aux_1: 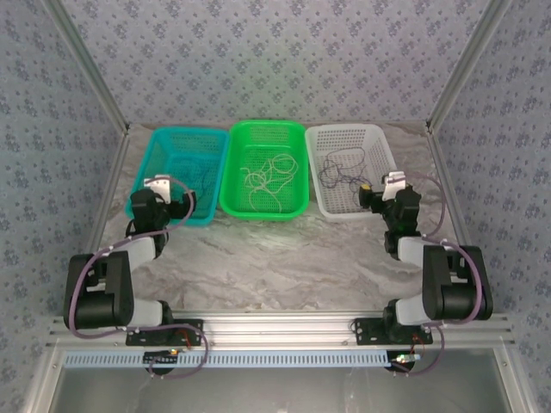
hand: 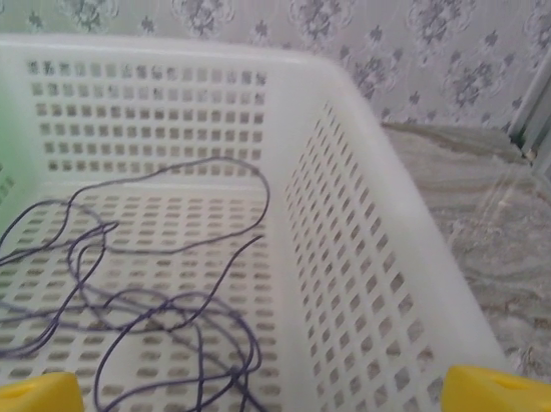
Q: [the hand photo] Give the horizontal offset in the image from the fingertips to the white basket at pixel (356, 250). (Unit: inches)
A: Right by 1.7 inches
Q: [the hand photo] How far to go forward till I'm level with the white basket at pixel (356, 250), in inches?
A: ~3.4 inches
